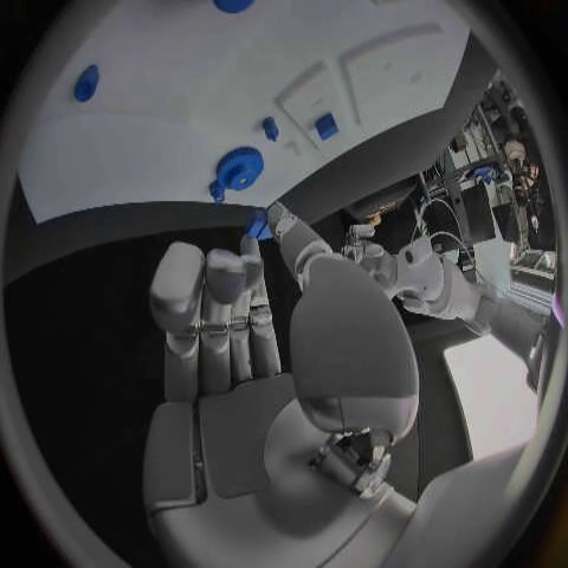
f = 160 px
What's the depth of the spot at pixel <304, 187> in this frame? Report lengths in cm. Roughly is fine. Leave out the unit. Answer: 33
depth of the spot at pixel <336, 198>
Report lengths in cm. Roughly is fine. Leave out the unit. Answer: 49
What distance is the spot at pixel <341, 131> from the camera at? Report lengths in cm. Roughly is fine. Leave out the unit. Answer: 17
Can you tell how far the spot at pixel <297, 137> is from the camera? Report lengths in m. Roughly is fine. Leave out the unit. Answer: 0.17
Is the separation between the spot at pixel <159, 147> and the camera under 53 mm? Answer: Nope
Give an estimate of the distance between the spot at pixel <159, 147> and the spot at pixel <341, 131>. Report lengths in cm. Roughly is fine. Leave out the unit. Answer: 22
